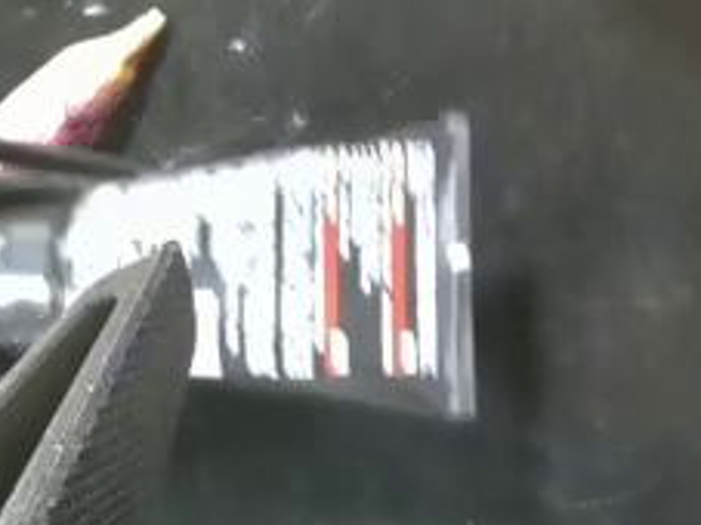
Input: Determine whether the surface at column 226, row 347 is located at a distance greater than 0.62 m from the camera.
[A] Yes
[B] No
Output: [B]
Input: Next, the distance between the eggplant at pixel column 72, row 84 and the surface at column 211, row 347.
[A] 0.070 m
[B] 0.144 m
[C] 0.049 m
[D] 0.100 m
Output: [B]
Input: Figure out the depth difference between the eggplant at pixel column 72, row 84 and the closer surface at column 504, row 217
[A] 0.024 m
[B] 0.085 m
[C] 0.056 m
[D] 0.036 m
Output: [C]
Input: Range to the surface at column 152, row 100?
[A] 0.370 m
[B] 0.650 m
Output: [A]
